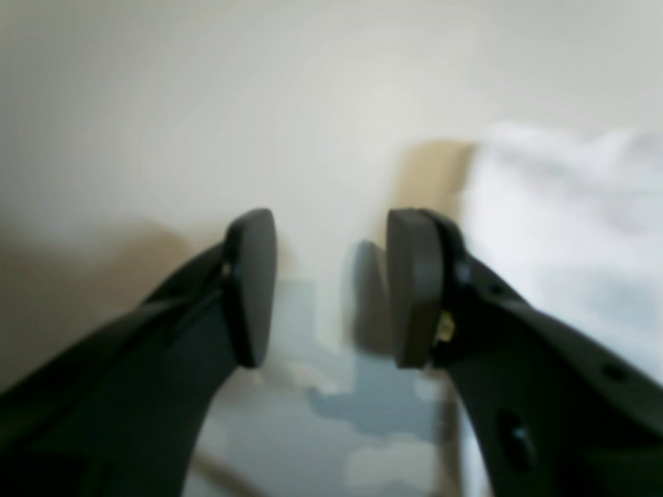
What's the z-distance of the point at column 478, row 56 from the camera?
[A] 153 millimetres
[B] 319 millimetres
[C] 669 millimetres
[D] 1401 millimetres
Answer: A
Does the camera see the point at column 383, row 442 from a shorter distance than the point at column 603, row 112?
[A] Yes
[B] No
Answer: B
how far away is the point at column 478, row 56 from the point at column 125, row 34
[A] 179 millimetres
[B] 323 millimetres
Answer: A
From the point at column 322, row 410, how far is the point at column 383, row 442?
[A] 36 millimetres
[B] 141 millimetres
[C] 71 millimetres
[D] 282 millimetres
Answer: A
